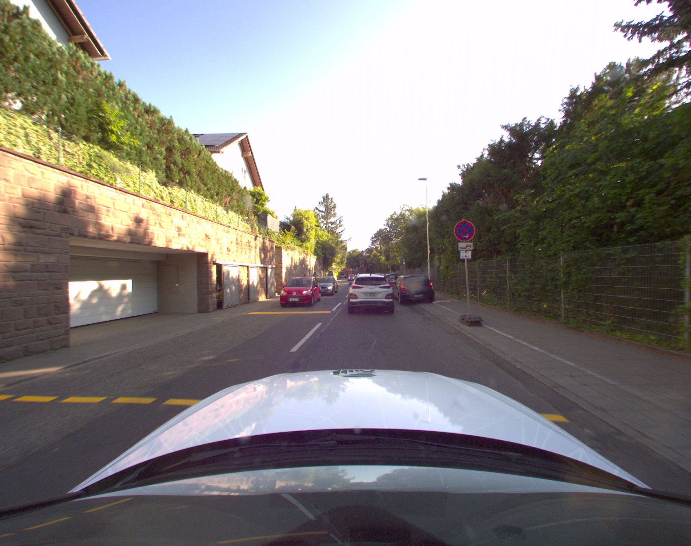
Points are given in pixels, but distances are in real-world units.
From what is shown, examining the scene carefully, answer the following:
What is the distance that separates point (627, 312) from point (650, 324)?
1297 millimetres

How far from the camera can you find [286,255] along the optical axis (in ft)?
69.0

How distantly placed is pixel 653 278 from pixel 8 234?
12.5 meters

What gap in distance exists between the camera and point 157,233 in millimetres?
8189

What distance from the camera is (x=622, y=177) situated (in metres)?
5.15

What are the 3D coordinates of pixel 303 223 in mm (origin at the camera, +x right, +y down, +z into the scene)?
(-4560, -4606, 25073)

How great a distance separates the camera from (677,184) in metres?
4.75

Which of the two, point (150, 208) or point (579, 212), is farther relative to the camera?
point (150, 208)

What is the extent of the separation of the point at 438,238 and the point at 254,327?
40.6 ft

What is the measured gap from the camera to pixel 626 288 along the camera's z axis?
5.55 meters

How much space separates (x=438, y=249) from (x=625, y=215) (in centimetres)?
1282

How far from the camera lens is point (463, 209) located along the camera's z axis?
41.6 feet

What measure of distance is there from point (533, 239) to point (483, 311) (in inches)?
113

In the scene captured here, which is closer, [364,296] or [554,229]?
[554,229]

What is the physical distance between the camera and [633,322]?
18.4 feet

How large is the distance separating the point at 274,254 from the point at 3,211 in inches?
540

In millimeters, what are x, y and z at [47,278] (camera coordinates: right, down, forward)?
(-6300, 145, 5383)

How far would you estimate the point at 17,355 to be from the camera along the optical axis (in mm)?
4910

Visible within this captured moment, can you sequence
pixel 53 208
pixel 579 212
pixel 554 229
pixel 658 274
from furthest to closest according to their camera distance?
pixel 554 229 → pixel 579 212 → pixel 53 208 → pixel 658 274

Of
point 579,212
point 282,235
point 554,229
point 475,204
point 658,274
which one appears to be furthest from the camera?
point 282,235

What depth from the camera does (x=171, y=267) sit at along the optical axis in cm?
1104

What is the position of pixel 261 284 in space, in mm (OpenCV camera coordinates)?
(-5539, 772, 16194)

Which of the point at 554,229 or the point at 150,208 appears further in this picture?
the point at 150,208
